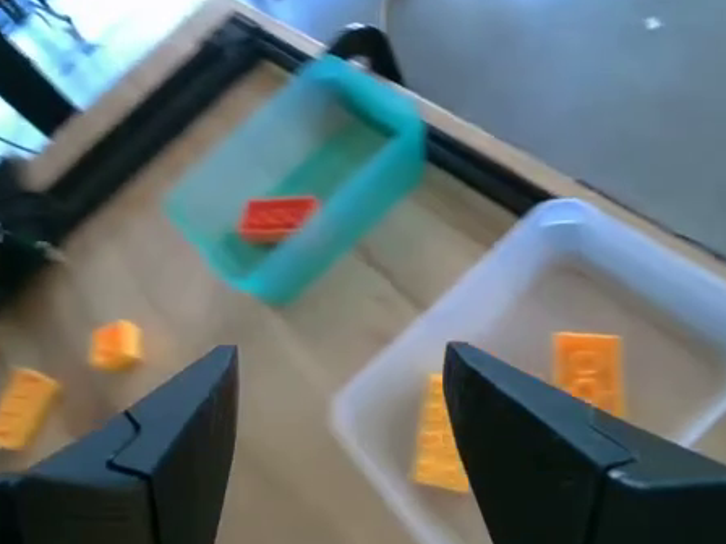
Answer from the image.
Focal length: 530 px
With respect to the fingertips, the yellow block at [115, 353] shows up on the left side of the frame.
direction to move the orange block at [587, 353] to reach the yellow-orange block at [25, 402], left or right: left
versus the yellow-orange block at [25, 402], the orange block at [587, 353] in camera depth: closer
